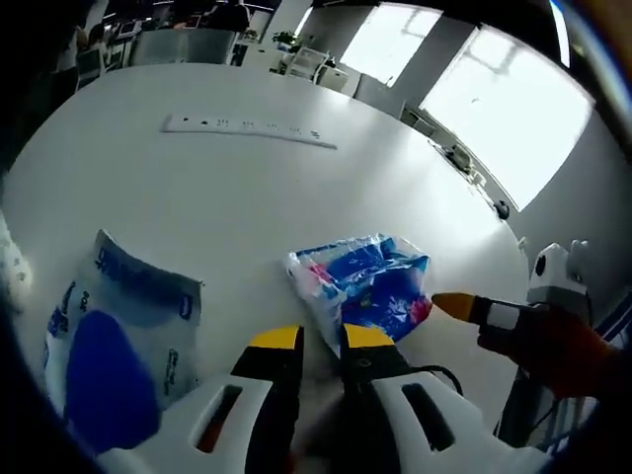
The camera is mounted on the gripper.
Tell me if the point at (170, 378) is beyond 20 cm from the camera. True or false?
False
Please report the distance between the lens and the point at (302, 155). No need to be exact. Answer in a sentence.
Its depth is about 28 cm.
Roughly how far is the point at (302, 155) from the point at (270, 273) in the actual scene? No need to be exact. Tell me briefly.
About 19 cm.
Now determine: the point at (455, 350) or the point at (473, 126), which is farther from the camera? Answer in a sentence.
The point at (473, 126), it's more distant.
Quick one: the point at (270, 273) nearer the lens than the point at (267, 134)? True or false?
True
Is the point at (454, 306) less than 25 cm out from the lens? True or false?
True
